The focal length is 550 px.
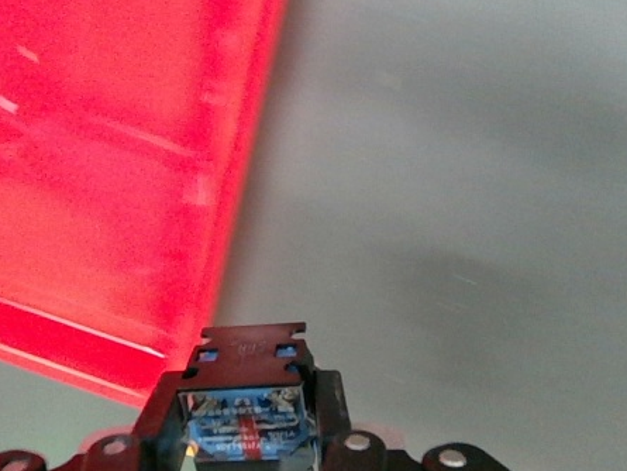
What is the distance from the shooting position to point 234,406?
141mm

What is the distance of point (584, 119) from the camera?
24.1cm

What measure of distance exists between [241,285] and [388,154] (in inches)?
4.70

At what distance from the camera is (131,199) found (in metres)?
0.30

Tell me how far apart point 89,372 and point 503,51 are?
1.027 feet

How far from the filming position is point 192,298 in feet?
1.09

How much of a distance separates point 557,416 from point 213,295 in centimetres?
21.9

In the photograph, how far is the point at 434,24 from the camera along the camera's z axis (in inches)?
9.02

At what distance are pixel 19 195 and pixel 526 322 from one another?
0.981 ft

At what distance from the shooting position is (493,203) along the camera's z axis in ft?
0.89

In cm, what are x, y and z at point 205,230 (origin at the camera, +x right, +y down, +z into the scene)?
(-6.1, -0.3, 30.4)

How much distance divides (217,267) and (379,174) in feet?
0.36

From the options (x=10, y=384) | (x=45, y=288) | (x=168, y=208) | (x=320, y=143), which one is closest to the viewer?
(x=320, y=143)

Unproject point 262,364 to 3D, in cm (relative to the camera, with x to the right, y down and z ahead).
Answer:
(-1.4, 3.5, 14.9)

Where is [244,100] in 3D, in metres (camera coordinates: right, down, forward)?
(-0.033, -0.065, 0.259)

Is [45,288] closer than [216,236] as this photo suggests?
No

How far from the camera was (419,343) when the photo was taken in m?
0.33

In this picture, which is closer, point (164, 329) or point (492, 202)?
point (492, 202)

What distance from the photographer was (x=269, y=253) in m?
0.31

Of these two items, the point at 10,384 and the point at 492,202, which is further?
the point at 10,384

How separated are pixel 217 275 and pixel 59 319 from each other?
130 mm

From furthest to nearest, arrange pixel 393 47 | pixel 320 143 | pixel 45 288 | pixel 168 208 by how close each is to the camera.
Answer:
1. pixel 45 288
2. pixel 168 208
3. pixel 320 143
4. pixel 393 47

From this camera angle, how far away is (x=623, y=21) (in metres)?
0.22
